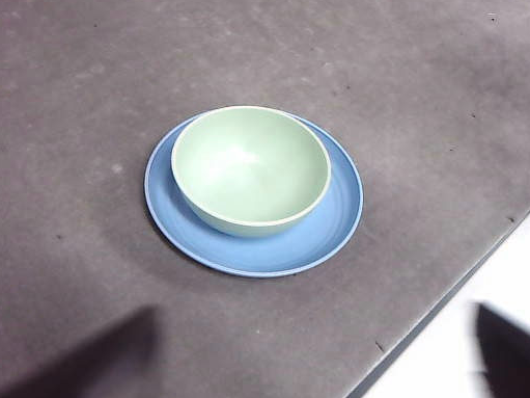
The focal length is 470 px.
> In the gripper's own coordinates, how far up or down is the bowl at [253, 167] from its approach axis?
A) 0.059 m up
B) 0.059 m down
B
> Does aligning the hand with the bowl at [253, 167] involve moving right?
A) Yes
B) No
B
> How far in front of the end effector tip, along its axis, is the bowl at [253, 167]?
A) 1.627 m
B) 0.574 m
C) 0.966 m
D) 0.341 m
D
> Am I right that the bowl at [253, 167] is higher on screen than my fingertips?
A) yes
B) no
A
